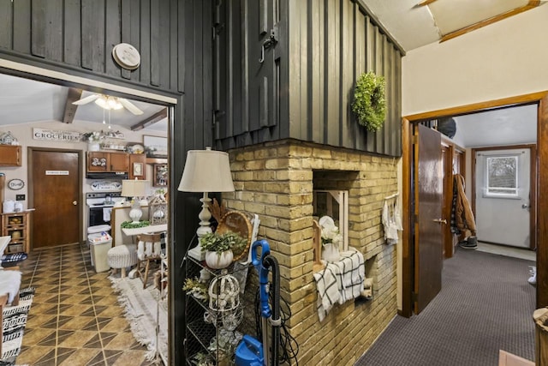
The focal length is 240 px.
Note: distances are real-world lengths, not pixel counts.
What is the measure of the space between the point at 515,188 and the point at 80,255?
339 inches

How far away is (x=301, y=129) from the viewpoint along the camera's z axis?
1360 mm

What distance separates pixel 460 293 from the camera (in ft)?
9.82

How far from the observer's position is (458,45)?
7.14 ft

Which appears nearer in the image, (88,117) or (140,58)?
(140,58)

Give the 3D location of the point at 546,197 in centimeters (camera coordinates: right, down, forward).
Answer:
(203, 11, 176)

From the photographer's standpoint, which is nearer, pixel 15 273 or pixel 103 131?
pixel 15 273

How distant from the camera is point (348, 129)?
1729mm

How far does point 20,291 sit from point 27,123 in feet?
10.8

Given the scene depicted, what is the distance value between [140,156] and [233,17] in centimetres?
507

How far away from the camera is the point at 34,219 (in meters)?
4.67

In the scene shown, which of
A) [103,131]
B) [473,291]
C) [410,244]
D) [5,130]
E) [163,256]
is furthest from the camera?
[103,131]

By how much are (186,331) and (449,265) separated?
4.24m

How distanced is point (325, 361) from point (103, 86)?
228 cm

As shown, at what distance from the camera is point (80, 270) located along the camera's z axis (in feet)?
12.4

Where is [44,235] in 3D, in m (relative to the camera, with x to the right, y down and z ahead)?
(-4.62, 1.05, 4.77)

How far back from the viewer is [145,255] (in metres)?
3.37

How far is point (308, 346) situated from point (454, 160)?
4573mm

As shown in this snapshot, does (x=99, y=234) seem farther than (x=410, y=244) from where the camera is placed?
Yes

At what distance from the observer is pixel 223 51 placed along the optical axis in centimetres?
179

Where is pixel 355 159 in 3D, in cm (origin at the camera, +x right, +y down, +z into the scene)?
(67, -20, 193)

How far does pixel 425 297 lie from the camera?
265 centimetres

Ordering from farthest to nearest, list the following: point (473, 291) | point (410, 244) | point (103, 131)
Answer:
point (103, 131), point (473, 291), point (410, 244)
